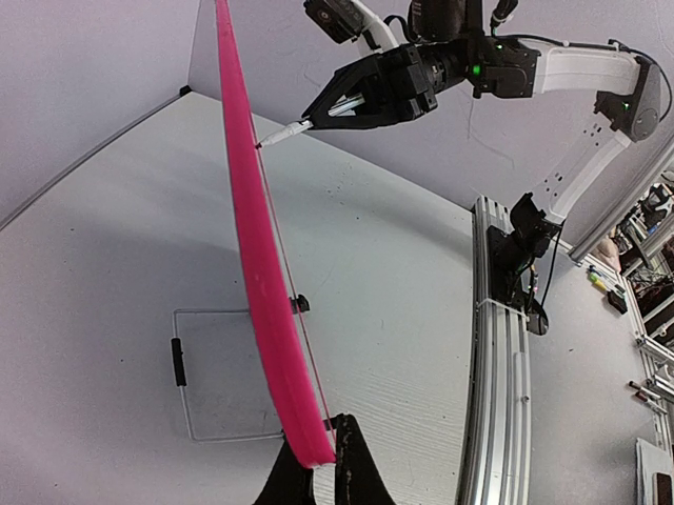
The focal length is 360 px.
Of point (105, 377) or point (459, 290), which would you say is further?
point (459, 290)

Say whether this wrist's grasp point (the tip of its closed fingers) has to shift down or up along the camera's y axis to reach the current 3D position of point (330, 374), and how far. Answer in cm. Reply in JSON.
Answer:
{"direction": "down", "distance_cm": 10.0}

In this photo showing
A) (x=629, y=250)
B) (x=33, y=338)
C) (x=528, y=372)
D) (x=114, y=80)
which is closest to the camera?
(x=33, y=338)

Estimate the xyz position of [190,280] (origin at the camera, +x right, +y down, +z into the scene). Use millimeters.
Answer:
(-176, 44, 434)

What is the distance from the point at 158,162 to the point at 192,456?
465mm

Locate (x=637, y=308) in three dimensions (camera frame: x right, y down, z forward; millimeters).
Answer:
(867, 175, 735)

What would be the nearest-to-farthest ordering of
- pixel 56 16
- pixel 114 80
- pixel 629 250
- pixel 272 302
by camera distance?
pixel 272 302 < pixel 56 16 < pixel 114 80 < pixel 629 250

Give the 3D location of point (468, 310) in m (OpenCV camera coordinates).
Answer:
(0.227, 0.105, 0.547)

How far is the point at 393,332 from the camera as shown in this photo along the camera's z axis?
0.477 m

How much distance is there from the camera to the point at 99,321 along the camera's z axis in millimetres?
356

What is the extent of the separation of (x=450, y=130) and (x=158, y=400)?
688 mm

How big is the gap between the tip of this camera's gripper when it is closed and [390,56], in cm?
28.8

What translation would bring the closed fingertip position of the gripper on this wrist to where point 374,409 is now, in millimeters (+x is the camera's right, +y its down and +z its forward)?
(54, 142, 300)

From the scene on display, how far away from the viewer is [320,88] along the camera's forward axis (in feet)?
2.325

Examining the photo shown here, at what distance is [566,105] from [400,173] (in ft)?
1.293

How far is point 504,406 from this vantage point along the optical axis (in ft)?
1.410

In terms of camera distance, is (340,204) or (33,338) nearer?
(33,338)

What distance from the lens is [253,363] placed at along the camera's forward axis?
39.0 centimetres

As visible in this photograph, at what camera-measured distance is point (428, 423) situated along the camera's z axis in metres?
0.398

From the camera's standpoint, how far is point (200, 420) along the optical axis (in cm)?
32.7

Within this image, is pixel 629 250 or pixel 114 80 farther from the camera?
pixel 629 250

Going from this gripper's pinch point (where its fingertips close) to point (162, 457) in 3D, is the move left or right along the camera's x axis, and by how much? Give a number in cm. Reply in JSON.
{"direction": "left", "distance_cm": 16.5}

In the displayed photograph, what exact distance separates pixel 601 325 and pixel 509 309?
1.024 ft

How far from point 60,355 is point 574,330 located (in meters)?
0.835

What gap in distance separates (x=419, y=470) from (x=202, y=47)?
0.898 meters

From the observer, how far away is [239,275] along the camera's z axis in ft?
1.522

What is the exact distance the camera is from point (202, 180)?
0.561 metres
